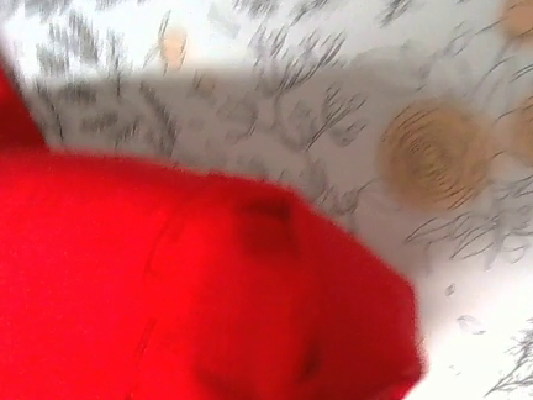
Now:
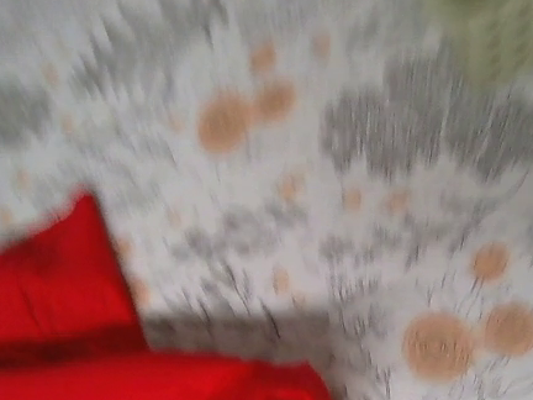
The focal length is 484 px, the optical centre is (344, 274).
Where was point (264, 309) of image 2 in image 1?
[145, 93]
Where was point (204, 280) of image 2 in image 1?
[43, 50]
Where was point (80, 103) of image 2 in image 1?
out of view
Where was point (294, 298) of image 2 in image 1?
[196, 75]
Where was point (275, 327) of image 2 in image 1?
[168, 126]
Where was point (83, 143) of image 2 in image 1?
out of view
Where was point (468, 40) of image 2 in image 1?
out of view
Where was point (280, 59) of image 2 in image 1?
out of view
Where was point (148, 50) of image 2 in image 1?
out of view
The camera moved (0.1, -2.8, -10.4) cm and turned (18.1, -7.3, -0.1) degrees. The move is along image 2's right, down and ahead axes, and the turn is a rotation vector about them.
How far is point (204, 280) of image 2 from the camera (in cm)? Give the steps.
Same point in image 1: (43, 50)
Lens distortion: small
Corrected for the turn = (43, 50) rotated by (-18.1, 7.3, 0.1) degrees = (143, 225)
Shift in x = 143 - 204 = -61 px
Pixels from centre = 143 - 344 = -201 px
Depth = (focal length * move right - pixels from centre * move ahead) / shift = (484 * 0.1 - (-201) * (-10.4)) / (-61) = (48.4 - 2090.4) / (-61) = -2042 / (-61) = 33.5 cm
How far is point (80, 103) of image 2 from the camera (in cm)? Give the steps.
Same point in image 1: out of view, so can't triangulate
Depth by eye: about 40.1 cm
